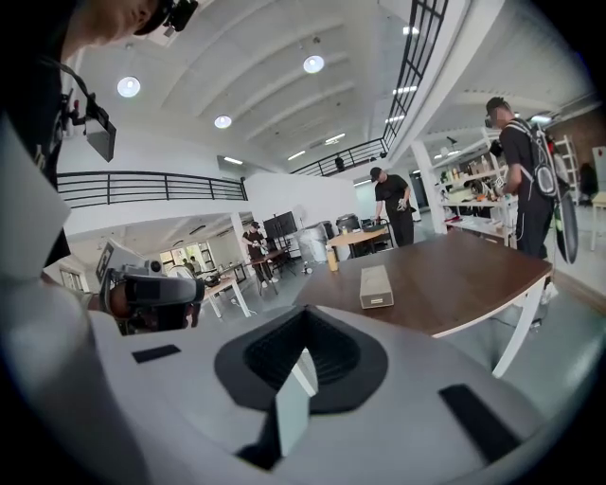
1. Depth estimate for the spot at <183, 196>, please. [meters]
3.154 m
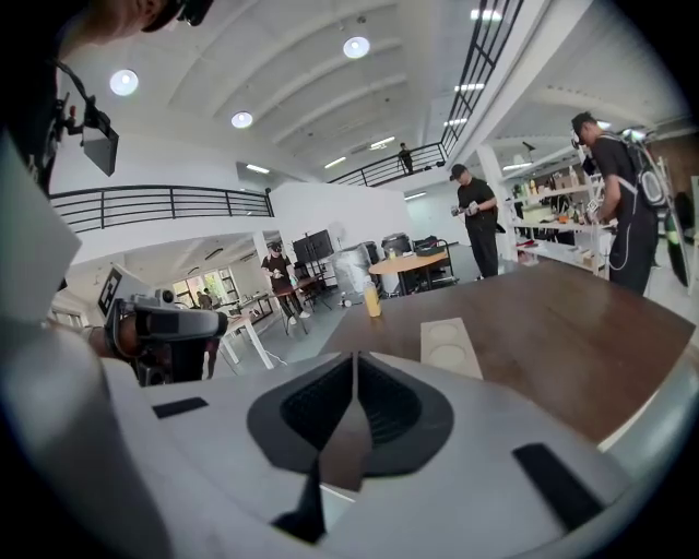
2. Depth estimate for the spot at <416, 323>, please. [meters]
0.568 m
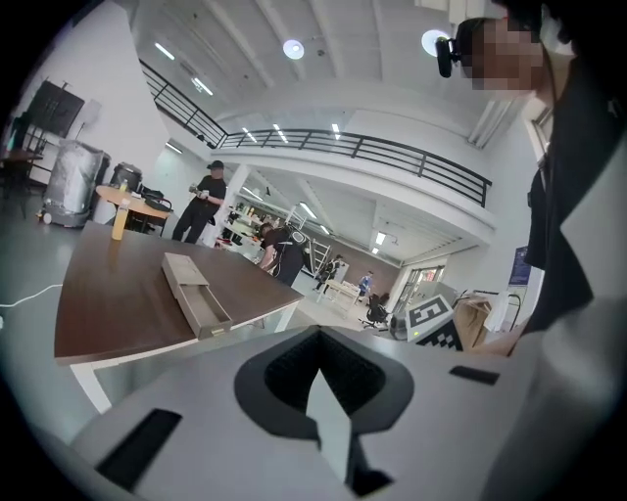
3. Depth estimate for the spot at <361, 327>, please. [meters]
3.719 m
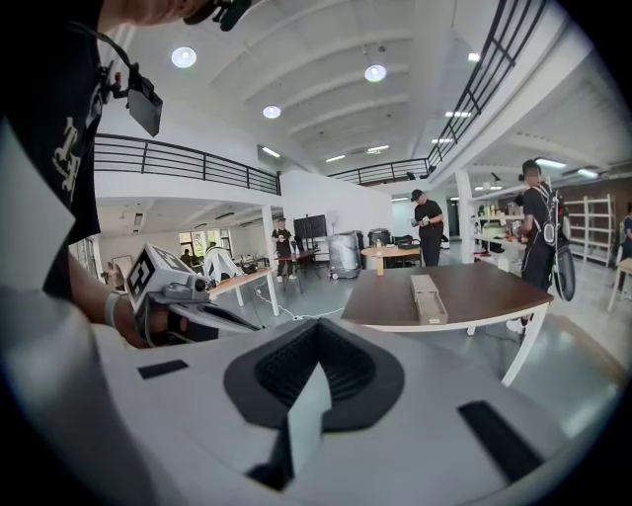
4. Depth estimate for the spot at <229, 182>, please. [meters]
3.662 m
